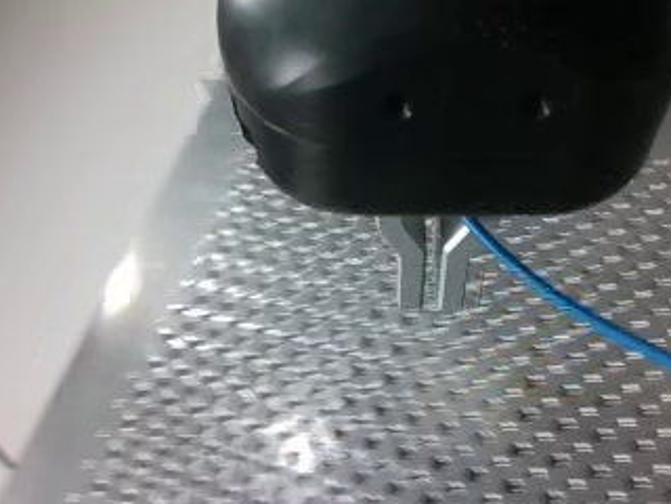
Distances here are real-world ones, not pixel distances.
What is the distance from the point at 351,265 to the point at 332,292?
23 millimetres

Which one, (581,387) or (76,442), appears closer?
(581,387)

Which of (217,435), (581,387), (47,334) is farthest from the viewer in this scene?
(47,334)

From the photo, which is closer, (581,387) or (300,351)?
(581,387)

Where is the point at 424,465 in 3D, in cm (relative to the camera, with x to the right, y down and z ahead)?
(4.9, 11.8, 34.7)

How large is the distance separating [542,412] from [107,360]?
278 mm

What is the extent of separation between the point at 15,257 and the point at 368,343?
0.29 metres

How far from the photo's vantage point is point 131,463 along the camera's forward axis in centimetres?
38.9

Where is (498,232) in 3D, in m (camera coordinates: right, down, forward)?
(0.107, -0.013, 0.415)

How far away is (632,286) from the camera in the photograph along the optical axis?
1.223ft

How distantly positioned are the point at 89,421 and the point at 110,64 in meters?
0.34

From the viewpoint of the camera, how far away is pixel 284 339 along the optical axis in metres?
0.41

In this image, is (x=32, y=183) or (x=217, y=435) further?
(x=32, y=183)

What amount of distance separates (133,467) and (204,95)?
31.2 cm

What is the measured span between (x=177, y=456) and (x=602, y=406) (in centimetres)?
24.8

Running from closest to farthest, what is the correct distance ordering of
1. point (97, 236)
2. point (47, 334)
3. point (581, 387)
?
point (581, 387) < point (47, 334) < point (97, 236)

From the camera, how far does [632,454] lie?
0.33 meters

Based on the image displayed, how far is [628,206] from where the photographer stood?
402 mm

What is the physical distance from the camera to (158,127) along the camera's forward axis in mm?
551

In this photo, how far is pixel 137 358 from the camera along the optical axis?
1.396 ft

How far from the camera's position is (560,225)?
40.6 centimetres

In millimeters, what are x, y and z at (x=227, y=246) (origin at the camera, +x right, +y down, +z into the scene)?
(-76, -4, 457)

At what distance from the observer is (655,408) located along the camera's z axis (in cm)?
33.4
